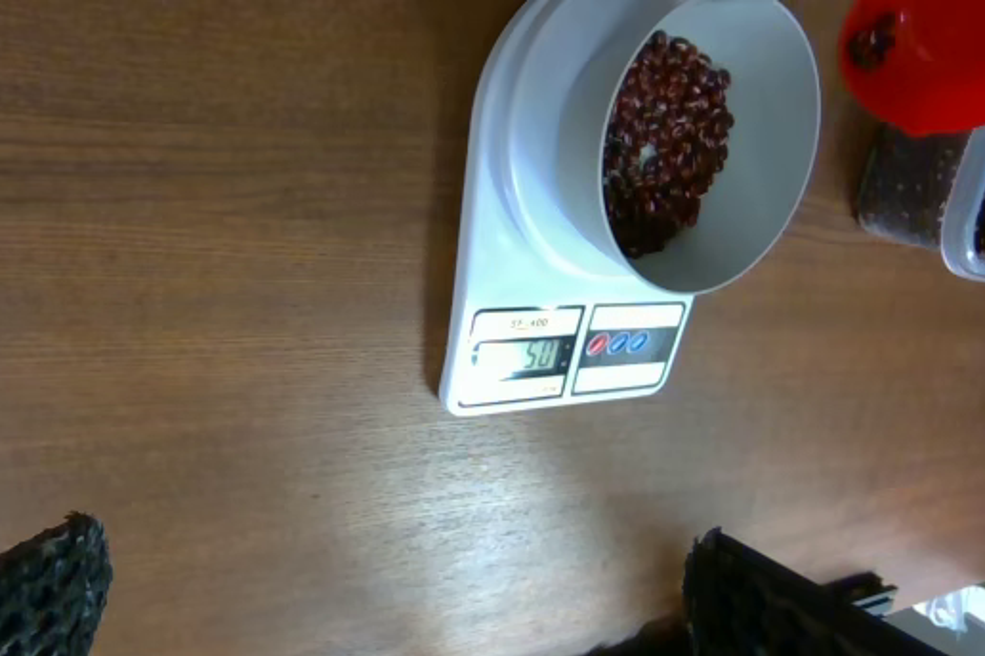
Input: Which way, and how far, should the hand shift sideways to be centered on the bowl at [747, 35], in m? Just the number. Count right as positive.
Output: 0.144
Input: Along the approach direction, how far must the gripper still advance to reach the bowl at [747, 35], in m? Just the number.
Output: 0.220
Input: distance from fingertips to the scale at [565, 330], in m? Just the number.
Output: 0.254
Input: Need to align with the red scoop at [934, 86]: what's my horizontal and vertical correction, in m? Just the number. Count right and up as positive.
Output: [0.170, 0.060]
Input: If the gripper moves 0.27 m in the direction it points, is it still short of the red scoop at [934, 86], or not? True or false?
Output: false
